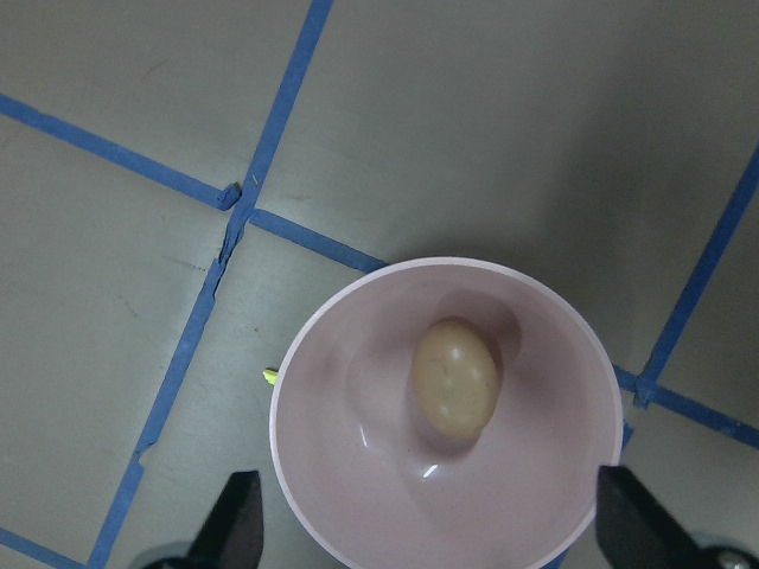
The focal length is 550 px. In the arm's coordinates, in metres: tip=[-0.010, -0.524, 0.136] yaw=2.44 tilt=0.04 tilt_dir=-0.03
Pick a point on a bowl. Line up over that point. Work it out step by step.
Bowl: pixel (388, 497)
Spot straight below the gripper: (414, 375)
Error right in the picture ~ -0.014 m
Error up in the picture ~ -0.066 m
Picture right, in the arm's axes = (cos(yaw), sin(yaw)) = (cos(2.44), sin(2.44)) = (-0.764, 0.645)
Picture up, in the arm's axes = (-sin(yaw), cos(yaw)) = (-0.645, -0.764)
Move = error right * picture right + error up * picture up = -0.014 * (-0.764, 0.645) + (-0.066) * (-0.645, -0.764) = (0.053, 0.041) m
New position = tip + move = (-0.010, -0.524) + (0.053, 0.041) = (0.043, -0.483) m
Length of the move = sqrt(0.053**2 + 0.041**2) = 0.067 m
Lined up already (within 0.02 m)? 0.067 >= 0.02, so no
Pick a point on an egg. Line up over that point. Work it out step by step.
Egg: pixel (454, 373)
Spot straight below the gripper: (414, 375)
Error right in the picture ~ 0.018 m
Error up in the picture ~ 0.003 m
Picture right, in the arm's axes = (cos(yaw), sin(yaw)) = (cos(2.44), sin(2.44)) = (-0.764, 0.645)
Picture up, in the arm's axes = (-sin(yaw), cos(yaw)) = (-0.645, -0.764)
Move = error right * picture right + error up * picture up = 0.018 * (-0.764, 0.645) + 0.003 * (-0.645, -0.764) = (-0.016, 0.009) m
New position = tip + move = (-0.010, -0.524) + (-0.016, 0.009) = (-0.026, -0.515) m
Length of the move = sqrt((-0.016)**2 + 0.009**2) = 0.018 m
Lined up already (within 0.02 m)? 0.018 < 0.02, so yes
